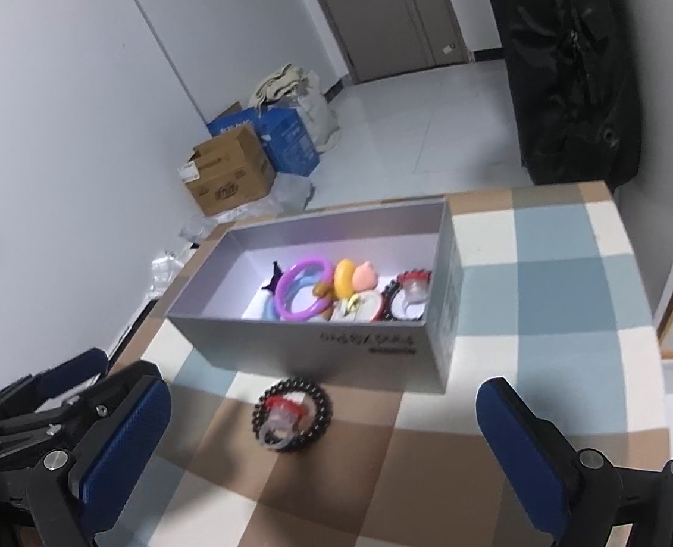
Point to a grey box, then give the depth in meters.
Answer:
[315,336], 0.185 meters

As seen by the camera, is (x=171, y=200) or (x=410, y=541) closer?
(x=410, y=541)

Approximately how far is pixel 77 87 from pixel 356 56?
1.96 m

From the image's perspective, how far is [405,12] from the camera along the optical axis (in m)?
1.91

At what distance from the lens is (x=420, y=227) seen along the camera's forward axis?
233mm

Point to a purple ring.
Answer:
(297,297)

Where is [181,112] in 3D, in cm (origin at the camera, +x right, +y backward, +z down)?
(-58.7, -121.8, -61.6)

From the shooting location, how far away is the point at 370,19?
2018mm

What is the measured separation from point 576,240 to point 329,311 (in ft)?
0.62

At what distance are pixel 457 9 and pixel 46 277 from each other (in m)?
2.50

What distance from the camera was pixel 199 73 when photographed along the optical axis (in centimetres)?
127.9

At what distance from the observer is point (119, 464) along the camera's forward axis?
66mm

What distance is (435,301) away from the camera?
0.17 m

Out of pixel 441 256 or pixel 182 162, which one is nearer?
pixel 441 256

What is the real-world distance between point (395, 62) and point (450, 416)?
256.4 centimetres

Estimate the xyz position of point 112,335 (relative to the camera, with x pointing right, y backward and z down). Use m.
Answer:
(-0.700, -0.987, 0.195)

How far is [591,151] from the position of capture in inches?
13.09

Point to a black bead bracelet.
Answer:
(410,294)

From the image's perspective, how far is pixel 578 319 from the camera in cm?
18.3

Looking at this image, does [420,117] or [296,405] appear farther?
[420,117]
